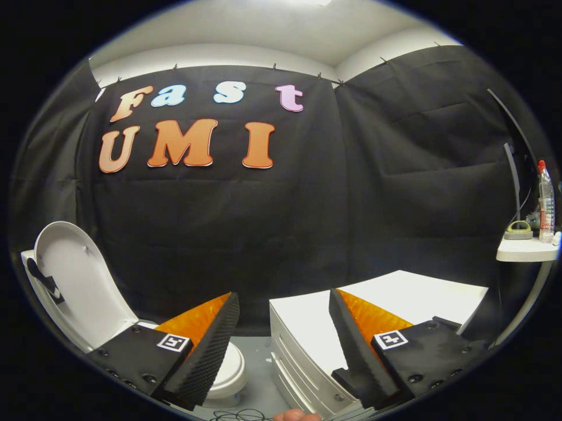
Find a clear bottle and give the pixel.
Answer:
(546, 202)

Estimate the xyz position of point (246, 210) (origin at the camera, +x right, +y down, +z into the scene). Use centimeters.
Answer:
(-21.2, 0.2, 115.8)

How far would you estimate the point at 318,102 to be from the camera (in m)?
1.324

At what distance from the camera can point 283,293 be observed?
119.6 centimetres

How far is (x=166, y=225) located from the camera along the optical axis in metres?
1.029

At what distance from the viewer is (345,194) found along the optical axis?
1.329 metres

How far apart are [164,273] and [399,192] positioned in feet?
5.414

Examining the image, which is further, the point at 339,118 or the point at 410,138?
the point at 339,118

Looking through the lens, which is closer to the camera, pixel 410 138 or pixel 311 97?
pixel 410 138

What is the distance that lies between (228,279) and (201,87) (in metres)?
1.639

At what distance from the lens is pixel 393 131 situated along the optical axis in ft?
3.398

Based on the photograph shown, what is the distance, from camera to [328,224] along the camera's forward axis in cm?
129.0

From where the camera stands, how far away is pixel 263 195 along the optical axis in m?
1.185

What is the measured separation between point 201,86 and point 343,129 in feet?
4.021

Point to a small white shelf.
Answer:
(525, 249)

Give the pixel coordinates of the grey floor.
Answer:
[256, 375]

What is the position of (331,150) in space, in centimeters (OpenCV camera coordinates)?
(37.6, -51.7, 131.4)

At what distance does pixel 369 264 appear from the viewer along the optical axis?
1181 mm

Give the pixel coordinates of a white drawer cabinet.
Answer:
[309, 340]

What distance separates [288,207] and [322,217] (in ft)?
0.852
